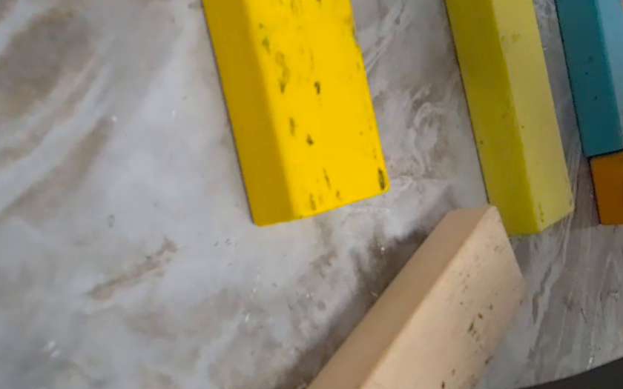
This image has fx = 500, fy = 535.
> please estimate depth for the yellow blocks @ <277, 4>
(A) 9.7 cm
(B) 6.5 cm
A
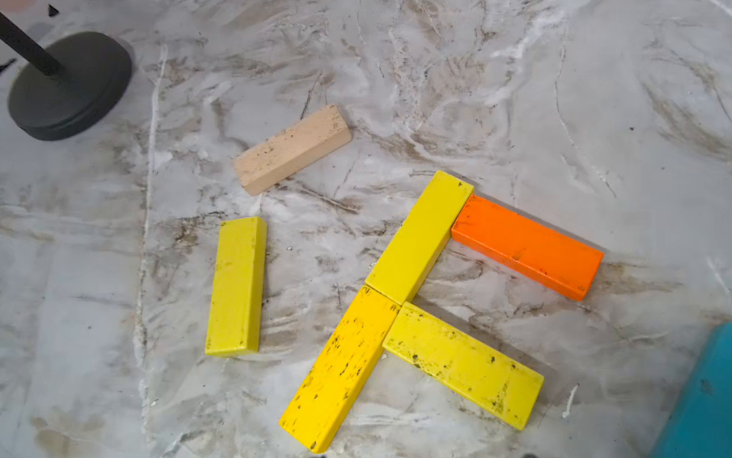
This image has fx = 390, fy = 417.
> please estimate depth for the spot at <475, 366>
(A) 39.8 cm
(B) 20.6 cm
B
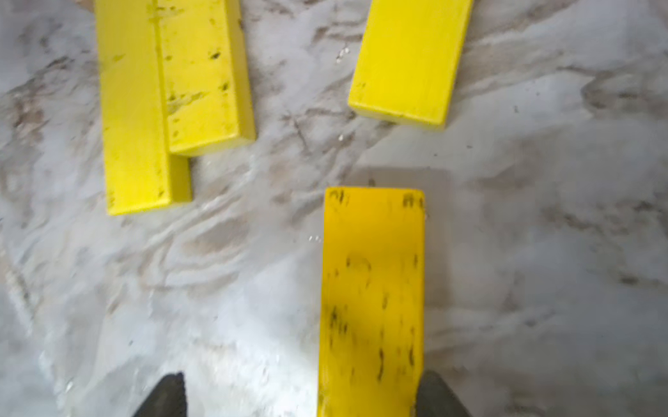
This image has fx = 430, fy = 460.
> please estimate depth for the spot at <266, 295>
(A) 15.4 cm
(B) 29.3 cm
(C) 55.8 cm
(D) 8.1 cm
A
